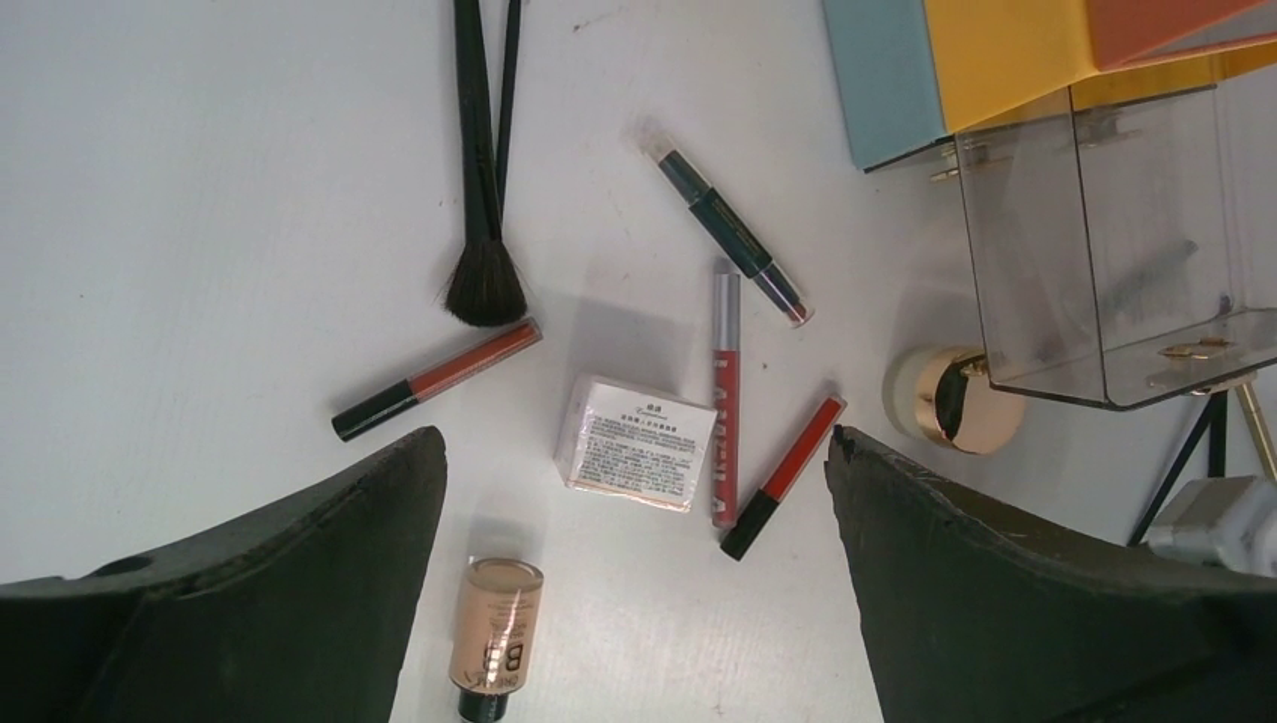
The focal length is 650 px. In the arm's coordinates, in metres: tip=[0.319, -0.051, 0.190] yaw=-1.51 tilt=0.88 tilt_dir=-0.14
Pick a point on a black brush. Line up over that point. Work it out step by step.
Black brush: at (485, 302)
Going straight down, the gripper lands at: (556, 391)
Error right in the picture ≈ -0.034 m
Error up in the picture ≈ 0.044 m
Picture right, in the arm's axes = (cos(yaw), sin(yaw)) = (cos(-1.51), sin(-1.51)) = (0.061, -0.998)
Picture up, in the arm's axes = (-sin(yaw), cos(yaw)) = (0.998, 0.061)
Move = error right * picture right + error up * picture up = -0.034 * (0.061, -0.998) + 0.044 * (0.998, 0.061) = (0.042, 0.037) m
Goal = tip + move = (0.319, -0.051) + (0.042, 0.037) = (0.361, -0.014) m
Distance to move = sqrt(0.042^2 + 0.037^2) = 0.056 m
Lined up to begin with (within 0.02 m)? 0.056 >= 0.02, so no
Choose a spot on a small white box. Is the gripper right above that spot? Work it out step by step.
Small white box: at (636, 433)
Going straight down, the gripper lands at: (556, 391)
Error right in the picture ≈ 0.028 m
Error up in the picture ≈ -0.015 m
Picture right, in the arm's axes = (cos(yaw), sin(yaw)) = (cos(-1.51), sin(-1.51)) = (0.061, -0.998)
Picture up, in the arm's axes = (-sin(yaw), cos(yaw)) = (0.998, 0.061)
Move = error right * picture right + error up * picture up = 0.028 * (0.061, -0.998) + (-0.015) * (0.998, 0.061) = (-0.013, -0.029) m
Goal = tip + move = (0.319, -0.051) + (-0.013, -0.029) = (0.306, -0.080) m
Distance to move = sqrt((-0.013)^2 + (-0.029)^2) = 0.032 m
Lined up (within 0.02 m)? 0.032 >= 0.02, so no
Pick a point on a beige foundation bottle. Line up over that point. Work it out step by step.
Beige foundation bottle: at (503, 580)
Going straight down, the gripper lands at: (556, 391)
Error right in the picture ≈ -0.028 m
Error up in the picture ≈ -0.085 m
Picture right, in the arm's axes = (cos(yaw), sin(yaw)) = (cos(-1.51), sin(-1.51)) = (0.061, -0.998)
Picture up, in the arm's axes = (-sin(yaw), cos(yaw)) = (0.998, 0.061)
Move = error right * picture right + error up * picture up = -0.028 * (0.061, -0.998) + (-0.085) * (0.998, 0.061) = (-0.087, 0.023) m
Goal = tip + move = (0.319, -0.051) + (-0.087, 0.023) = (0.232, -0.028) m
Distance to move = sqrt((-0.087)^2 + 0.023^2) = 0.090 m
Lined up to begin with (within 0.02 m)? 0.090 >= 0.02, so no
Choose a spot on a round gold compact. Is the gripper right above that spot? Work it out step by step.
Round gold compact: at (946, 407)
Going straight down, the gripper lands at: (556, 391)
Error right in the picture ≈ 0.193 m
Error up in the picture ≈ -0.010 m
Picture right, in the arm's axes = (cos(yaw), sin(yaw)) = (cos(-1.51), sin(-1.51)) = (0.061, -0.998)
Picture up, in the arm's axes = (-sin(yaw), cos(yaw)) = (0.998, 0.061)
Move = error right * picture right + error up * picture up = 0.193 * (0.061, -0.998) + (-0.010) * (0.998, 0.061) = (0.002, -0.193) m
Goal = tip + move = (0.319, -0.051) + (0.002, -0.193) = (0.321, -0.244) m
Distance to move = sqrt(0.002^2 + (-0.193)^2) = 0.193 m
Lined up (within 0.02 m)? 0.193 >= 0.02, so no
